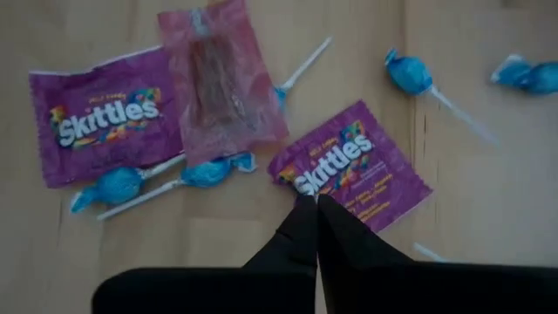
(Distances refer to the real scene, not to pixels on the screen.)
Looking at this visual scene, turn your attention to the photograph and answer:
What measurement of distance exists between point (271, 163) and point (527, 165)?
163 millimetres

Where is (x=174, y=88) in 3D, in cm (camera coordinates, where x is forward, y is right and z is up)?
(17.2, -6.5, 4.3)

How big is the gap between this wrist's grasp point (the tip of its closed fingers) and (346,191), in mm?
64

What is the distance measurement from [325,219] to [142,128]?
13.1cm

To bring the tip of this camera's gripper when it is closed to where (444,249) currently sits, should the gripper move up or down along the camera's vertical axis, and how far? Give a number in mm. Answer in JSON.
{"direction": "down", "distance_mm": 35}

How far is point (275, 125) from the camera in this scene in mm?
160

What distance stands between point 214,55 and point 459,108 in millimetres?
162

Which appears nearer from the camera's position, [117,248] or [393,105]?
[117,248]

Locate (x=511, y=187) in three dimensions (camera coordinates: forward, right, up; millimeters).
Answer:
(176, 143, -18)

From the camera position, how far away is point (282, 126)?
0.160 metres

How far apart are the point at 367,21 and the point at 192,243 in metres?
0.184

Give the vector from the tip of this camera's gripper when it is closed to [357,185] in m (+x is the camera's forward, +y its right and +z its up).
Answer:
(0.059, 0.034, 0.003)

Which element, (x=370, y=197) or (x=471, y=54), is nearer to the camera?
(x=370, y=197)

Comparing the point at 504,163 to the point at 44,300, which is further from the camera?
the point at 504,163

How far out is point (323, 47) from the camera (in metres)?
0.189

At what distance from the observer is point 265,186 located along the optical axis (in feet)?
0.563

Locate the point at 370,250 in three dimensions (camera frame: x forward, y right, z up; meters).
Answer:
(0.064, 0.020, -0.021)

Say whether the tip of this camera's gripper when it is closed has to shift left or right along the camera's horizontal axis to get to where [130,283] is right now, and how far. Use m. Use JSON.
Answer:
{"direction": "left", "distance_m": 0.030}

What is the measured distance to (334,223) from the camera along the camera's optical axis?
8.0 cm

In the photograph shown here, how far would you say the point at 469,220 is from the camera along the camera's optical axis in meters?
0.172

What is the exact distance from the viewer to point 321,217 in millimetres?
86

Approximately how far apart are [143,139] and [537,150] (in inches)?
9.69

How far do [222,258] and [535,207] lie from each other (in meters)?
0.194

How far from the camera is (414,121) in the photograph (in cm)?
18.2

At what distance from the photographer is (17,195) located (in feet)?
0.544
